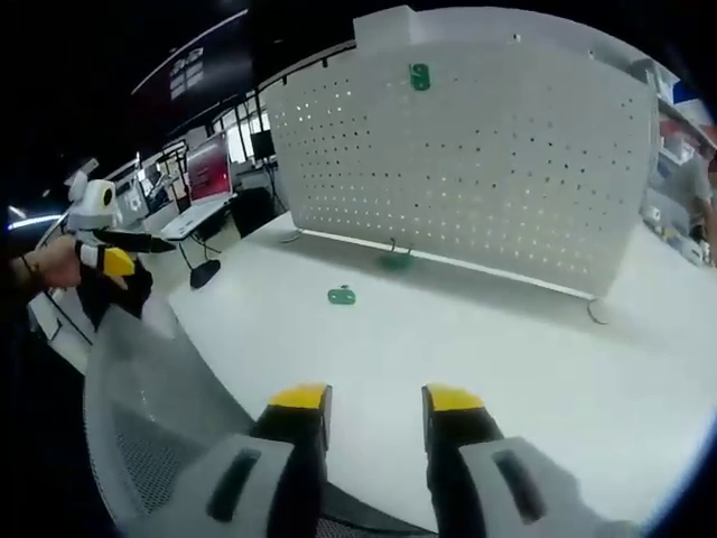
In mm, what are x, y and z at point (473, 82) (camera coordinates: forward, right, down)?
(214, 133, -255)

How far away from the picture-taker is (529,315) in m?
0.288

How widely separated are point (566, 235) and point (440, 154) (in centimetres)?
22.7

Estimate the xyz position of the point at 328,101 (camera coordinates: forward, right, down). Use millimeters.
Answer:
(335, -78, -310)

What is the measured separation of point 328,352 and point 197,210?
78.8cm

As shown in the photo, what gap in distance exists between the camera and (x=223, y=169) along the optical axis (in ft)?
2.061

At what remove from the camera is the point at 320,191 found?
0.478m

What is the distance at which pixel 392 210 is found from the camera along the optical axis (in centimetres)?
41.4

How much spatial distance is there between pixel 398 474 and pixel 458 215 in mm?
357

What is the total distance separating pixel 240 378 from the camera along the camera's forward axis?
263 millimetres

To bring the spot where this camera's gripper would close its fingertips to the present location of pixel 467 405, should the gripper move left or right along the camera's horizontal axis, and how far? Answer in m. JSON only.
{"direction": "right", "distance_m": 0.027}

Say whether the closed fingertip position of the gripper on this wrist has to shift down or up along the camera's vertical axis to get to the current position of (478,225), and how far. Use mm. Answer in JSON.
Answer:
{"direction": "up", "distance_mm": 133}

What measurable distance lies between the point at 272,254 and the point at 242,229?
0.497 meters

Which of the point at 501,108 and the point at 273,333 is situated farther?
the point at 273,333

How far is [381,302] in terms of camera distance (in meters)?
0.356

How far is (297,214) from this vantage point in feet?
1.861

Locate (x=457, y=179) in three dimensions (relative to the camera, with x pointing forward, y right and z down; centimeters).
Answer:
(31.8, 12.7, -14.2)

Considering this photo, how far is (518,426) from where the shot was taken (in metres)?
0.173

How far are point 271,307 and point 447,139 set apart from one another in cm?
38.3

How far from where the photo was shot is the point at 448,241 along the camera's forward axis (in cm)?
39.0

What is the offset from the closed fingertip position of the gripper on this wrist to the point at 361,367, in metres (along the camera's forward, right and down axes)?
(0.140, -0.025, 0.054)

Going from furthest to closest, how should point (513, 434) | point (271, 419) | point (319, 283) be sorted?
1. point (319, 283)
2. point (513, 434)
3. point (271, 419)

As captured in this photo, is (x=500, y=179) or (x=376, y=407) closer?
(x=376, y=407)

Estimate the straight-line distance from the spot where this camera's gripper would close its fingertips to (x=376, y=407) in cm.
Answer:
12.8

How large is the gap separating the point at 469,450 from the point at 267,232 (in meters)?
0.704

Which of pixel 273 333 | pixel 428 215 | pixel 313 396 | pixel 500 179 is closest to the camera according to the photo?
pixel 313 396

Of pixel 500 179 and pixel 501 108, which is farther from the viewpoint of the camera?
pixel 500 179
